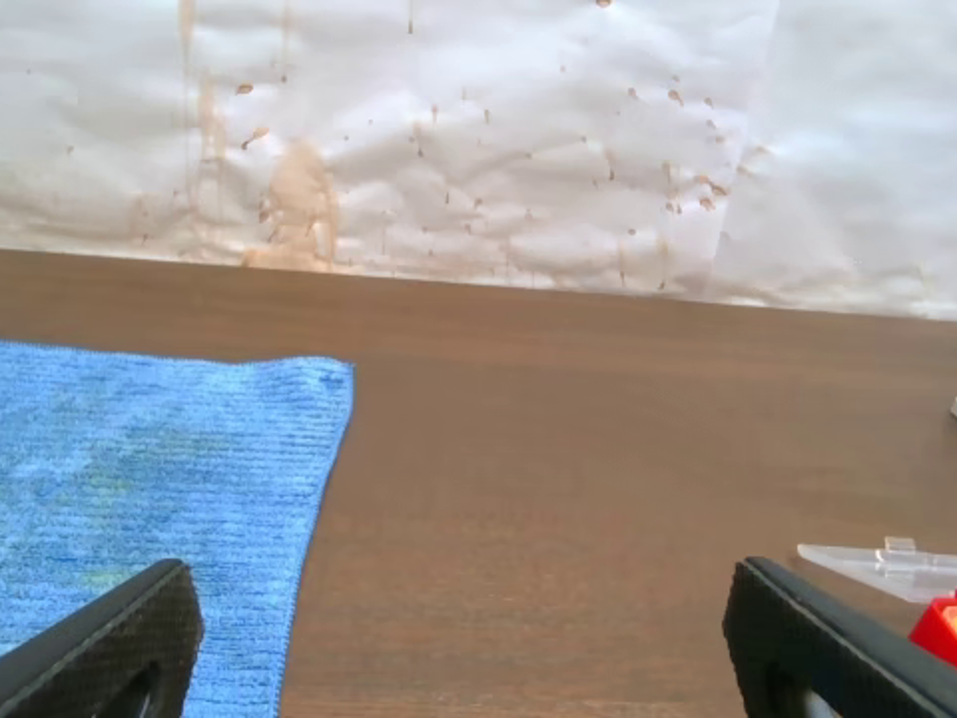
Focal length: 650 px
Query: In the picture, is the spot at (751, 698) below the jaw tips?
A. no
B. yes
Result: B.
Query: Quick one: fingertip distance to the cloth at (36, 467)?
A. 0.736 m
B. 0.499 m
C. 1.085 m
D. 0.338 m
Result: D.
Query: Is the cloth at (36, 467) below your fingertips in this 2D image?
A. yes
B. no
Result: B.
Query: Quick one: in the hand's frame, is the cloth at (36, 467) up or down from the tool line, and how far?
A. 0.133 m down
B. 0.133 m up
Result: A.
